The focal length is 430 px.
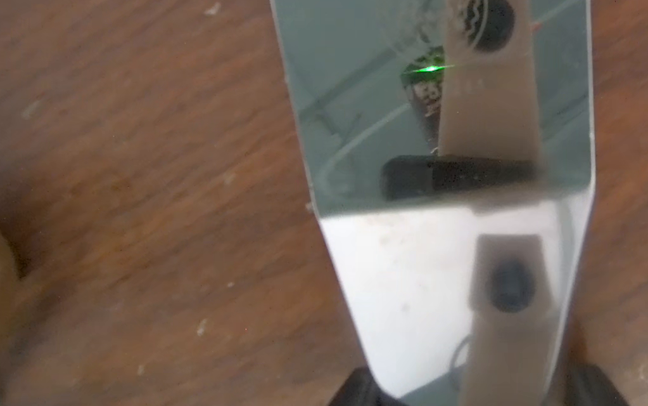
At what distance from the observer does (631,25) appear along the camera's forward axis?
7.1 cm

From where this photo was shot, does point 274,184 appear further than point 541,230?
Yes

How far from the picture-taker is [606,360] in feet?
0.281

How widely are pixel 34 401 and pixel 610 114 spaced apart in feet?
0.485

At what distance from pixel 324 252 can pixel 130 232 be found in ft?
0.148

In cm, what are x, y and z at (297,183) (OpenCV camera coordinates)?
(-0.5, -0.4, 10.0)

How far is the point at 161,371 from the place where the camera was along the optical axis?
11.9 cm

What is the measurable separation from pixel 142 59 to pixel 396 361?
8.2cm

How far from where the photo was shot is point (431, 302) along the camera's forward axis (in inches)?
3.32

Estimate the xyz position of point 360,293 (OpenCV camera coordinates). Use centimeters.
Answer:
(0.8, 1.7, 9.0)

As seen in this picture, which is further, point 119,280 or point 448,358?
point 119,280

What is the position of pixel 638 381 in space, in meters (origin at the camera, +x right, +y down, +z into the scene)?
(0.069, 0.038, 0.084)

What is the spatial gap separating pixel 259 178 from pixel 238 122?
1.2 cm

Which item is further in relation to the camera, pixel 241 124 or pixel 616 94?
pixel 241 124

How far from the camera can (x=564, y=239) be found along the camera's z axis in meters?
0.077

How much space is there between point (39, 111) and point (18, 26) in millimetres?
18

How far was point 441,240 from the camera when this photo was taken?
83mm

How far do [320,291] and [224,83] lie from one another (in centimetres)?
4.8

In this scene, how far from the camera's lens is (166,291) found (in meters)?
0.115

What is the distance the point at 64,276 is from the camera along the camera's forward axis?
0.122 metres

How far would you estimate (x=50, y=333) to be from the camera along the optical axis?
12.6 centimetres
